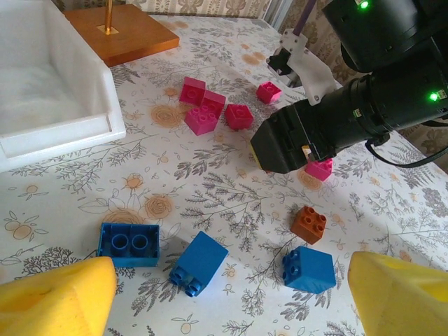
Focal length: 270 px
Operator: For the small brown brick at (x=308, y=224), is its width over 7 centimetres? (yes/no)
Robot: no
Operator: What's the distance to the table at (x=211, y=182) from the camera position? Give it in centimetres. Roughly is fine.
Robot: 33
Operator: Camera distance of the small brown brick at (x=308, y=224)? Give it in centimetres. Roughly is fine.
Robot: 31
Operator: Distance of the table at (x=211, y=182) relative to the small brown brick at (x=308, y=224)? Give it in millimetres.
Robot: 122
